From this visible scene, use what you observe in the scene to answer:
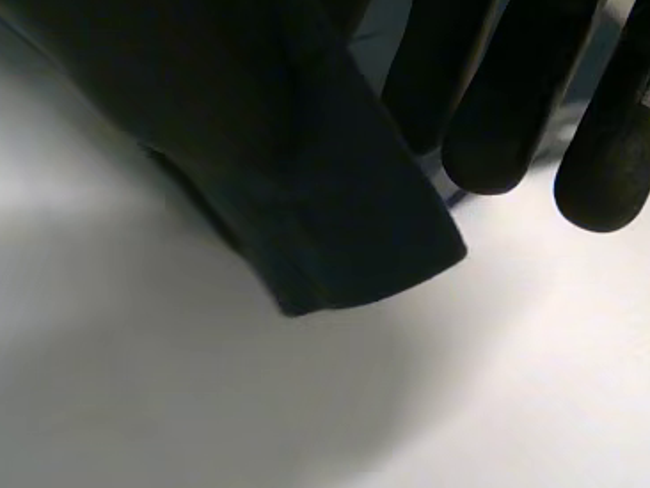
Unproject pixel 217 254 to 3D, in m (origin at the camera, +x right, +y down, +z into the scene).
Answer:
(-0.044, 0.004, 0.296)

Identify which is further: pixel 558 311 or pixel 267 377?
pixel 558 311

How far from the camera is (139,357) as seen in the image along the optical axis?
10.54 inches

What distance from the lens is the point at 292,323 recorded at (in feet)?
0.975

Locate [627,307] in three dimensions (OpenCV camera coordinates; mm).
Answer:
(173, 37, 387)

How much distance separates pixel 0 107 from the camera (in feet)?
0.937

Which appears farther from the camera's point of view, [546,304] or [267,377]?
[546,304]

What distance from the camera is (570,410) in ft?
1.115

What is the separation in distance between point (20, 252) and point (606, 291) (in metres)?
0.297

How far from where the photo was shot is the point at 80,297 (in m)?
0.268

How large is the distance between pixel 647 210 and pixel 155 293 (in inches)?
12.73

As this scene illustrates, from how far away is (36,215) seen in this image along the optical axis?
0.274 metres

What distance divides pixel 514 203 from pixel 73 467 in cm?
25.5

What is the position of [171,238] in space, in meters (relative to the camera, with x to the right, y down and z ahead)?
(-0.062, -0.002, 0.291)

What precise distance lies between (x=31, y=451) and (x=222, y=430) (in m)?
0.064

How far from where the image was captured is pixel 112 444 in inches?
9.88

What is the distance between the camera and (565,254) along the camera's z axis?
38.5cm

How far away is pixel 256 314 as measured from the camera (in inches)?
11.51

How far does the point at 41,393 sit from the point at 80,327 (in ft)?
0.087

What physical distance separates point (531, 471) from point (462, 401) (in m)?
0.045
